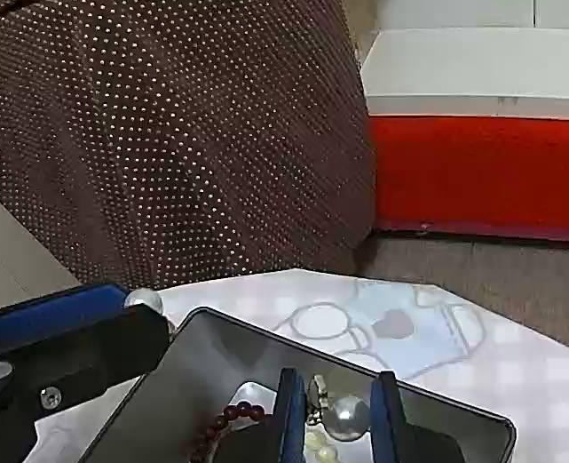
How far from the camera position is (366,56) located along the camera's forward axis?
1136mm

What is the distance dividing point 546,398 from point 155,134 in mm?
491

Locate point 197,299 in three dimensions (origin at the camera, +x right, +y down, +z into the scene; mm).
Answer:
(-54, 41, 332)

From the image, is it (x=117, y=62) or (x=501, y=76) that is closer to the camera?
(x=117, y=62)

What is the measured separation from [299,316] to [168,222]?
40.3 centimetres

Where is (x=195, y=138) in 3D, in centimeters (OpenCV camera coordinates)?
(-9.9, -10.4, 60.0)

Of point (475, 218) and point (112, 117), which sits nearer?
point (112, 117)

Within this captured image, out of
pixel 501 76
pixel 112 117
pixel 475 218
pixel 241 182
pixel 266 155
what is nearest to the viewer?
pixel 112 117

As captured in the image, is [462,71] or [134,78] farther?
[462,71]

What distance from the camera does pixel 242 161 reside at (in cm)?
70.4

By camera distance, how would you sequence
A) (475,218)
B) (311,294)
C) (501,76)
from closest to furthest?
(311,294) < (501,76) < (475,218)

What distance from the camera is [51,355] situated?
115 millimetres

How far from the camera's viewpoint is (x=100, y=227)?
0.822 metres

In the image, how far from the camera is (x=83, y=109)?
0.630m

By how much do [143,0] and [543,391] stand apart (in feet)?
1.734

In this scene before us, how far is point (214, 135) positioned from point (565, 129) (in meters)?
0.633

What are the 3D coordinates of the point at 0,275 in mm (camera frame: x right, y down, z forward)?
(-513, 73, 890)

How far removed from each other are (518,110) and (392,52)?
323mm

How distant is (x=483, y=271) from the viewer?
3.679 ft

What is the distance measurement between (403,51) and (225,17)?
0.588m

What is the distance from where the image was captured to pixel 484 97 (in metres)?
0.934

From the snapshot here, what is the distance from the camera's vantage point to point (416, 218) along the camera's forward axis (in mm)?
1136

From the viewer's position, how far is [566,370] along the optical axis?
0.757 ft
